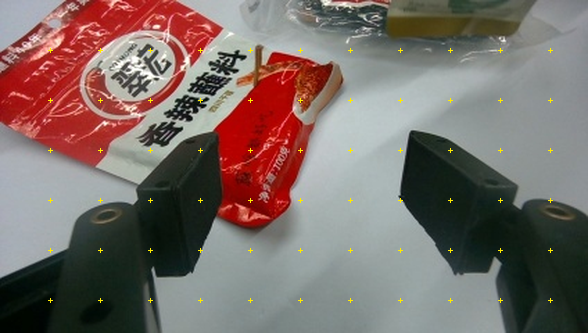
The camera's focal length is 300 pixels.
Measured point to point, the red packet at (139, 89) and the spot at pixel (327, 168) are 5.8 in apart.
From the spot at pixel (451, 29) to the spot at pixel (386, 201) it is 7.1 in.
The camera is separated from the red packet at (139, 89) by 8.6 in.
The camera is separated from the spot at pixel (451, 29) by 10.2 in.
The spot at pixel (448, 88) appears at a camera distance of 9.6 in.
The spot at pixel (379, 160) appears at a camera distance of 7.8 in.
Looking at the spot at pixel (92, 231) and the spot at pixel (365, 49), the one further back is the spot at pixel (365, 49).
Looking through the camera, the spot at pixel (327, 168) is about 7.6 in away.
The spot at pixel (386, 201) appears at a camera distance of 7.1 in.
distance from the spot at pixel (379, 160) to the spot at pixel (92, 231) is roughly 6.6 in
